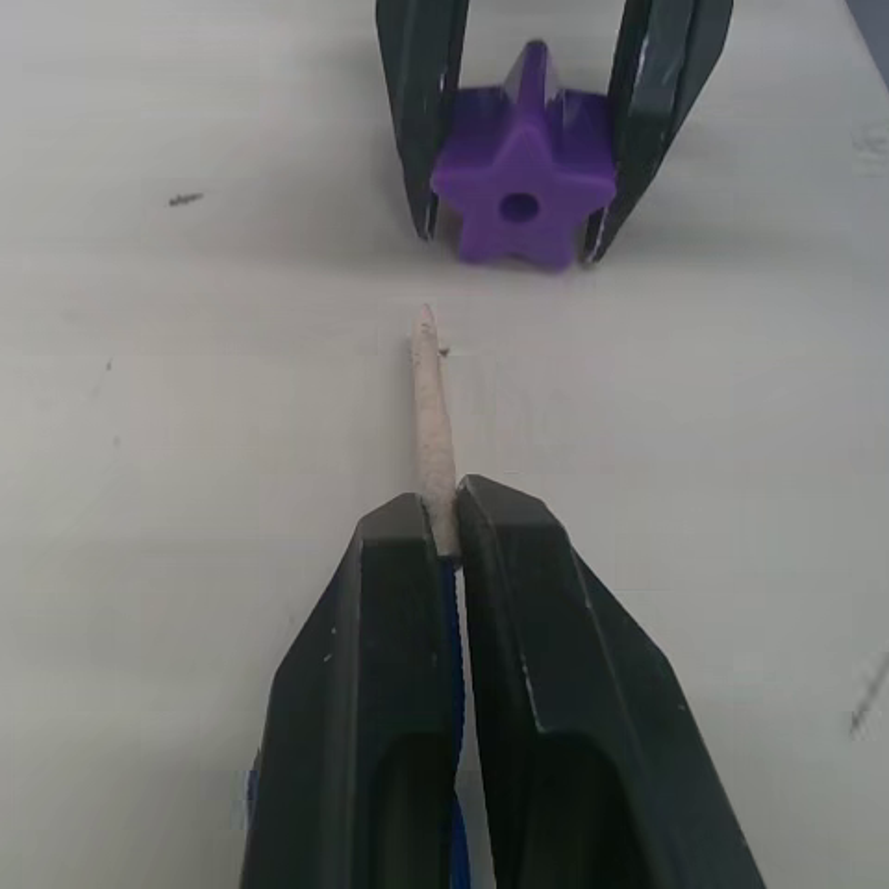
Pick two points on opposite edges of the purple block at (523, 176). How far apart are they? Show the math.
Physical span: about 4.1 cm
Endpoints: (516, 258), (537, 41)
Span in the image = sqrt((537 - 516)^2 + (258 - 41)^2) = 218 px
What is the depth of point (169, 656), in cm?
9.7
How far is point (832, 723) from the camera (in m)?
0.09
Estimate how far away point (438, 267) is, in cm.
13.8
